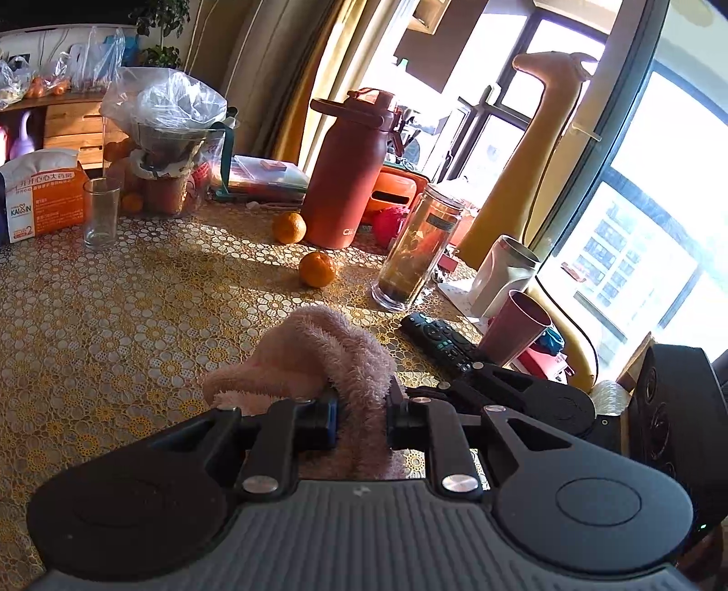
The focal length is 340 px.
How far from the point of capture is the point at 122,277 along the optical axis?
0.322 m

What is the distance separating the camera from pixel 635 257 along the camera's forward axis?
6.629ft

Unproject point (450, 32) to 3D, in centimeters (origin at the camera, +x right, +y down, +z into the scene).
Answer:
(64.4, -192.6, 178.5)

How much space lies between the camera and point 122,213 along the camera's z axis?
0.410 metres

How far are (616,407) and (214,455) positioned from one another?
949 mm

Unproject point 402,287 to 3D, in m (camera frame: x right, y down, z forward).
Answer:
(0.058, -0.022, 0.465)

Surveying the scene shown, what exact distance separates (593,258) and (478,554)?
293.3 centimetres

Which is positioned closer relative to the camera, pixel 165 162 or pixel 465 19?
pixel 165 162

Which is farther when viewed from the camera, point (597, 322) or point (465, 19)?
point (597, 322)

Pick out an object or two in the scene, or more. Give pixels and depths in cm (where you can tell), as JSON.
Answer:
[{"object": "remote", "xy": [436, 339], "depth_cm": 43.8}, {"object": "clear tea tumbler", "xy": [414, 250]}, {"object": "pink cup", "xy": [519, 328], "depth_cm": 42.1}, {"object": "tissue box", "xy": [46, 200]}, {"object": "patterned gold tablecloth", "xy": [113, 318], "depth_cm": 27.6}, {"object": "drinking glass", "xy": [101, 211]}]

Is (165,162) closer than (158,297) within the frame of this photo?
No

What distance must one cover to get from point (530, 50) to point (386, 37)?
1647mm

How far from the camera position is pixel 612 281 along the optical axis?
2.197 m

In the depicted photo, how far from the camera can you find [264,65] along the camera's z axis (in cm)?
131.7

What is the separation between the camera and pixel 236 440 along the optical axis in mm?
81

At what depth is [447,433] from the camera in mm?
79

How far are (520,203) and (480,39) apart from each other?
1.864 meters

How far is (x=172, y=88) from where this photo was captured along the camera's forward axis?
32.3 centimetres
